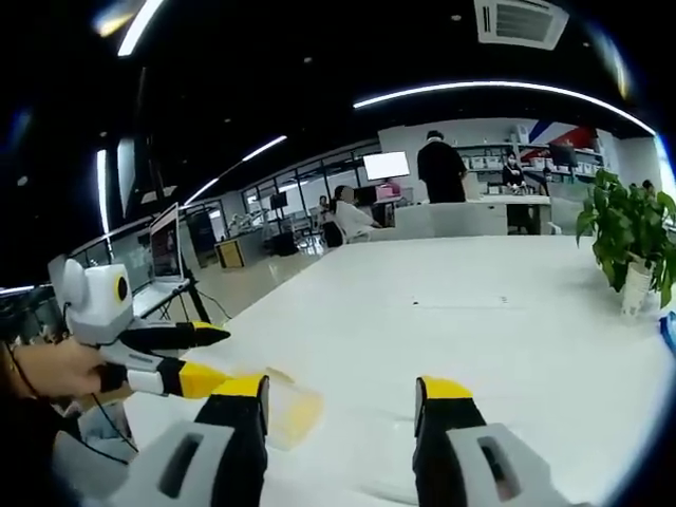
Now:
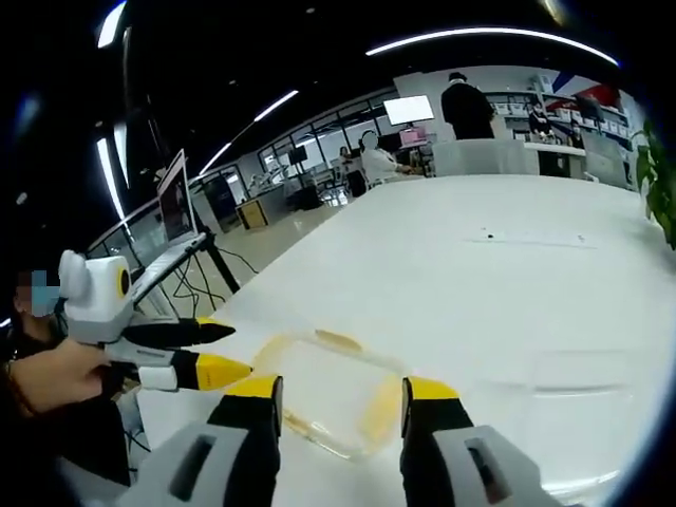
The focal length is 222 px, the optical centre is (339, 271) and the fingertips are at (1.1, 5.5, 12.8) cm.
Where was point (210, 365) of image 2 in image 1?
[193, 375]
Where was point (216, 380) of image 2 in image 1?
[197, 389]
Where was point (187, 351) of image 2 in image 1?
[175, 358]
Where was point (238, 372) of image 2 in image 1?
[216, 384]
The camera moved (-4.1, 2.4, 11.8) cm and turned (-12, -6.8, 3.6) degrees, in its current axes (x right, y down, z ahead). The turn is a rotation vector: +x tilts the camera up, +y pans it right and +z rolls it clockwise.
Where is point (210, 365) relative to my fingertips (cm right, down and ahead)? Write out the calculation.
Same point in image 1: (193, 375)
Lens distortion: too large to triangulate
Estimated depth ≈ 13.3 cm
Right of the camera ≈ -9.5 cm
Down from the camera ≈ 7.0 cm
Offset = (right, down, depth) − fingertips = (-9.5, 7.0, 13.3) − (1.1, 5.5, 12.8) = (-10.6, 1.5, 0.5) cm
Between the fingers? no
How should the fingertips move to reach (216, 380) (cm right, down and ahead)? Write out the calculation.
Same point in image 1: (197, 389)
Lens distortion: too large to triangulate
Estimated depth ≈ 13.4 cm
Right of the camera ≈ -9.3 cm
Down from the camera ≈ 8.3 cm
Offset = (right, down, depth) − fingertips = (-9.3, 8.3, 13.4) − (1.1, 5.5, 12.8) = (-10.4, 2.8, 0.6) cm
Between the fingers? no
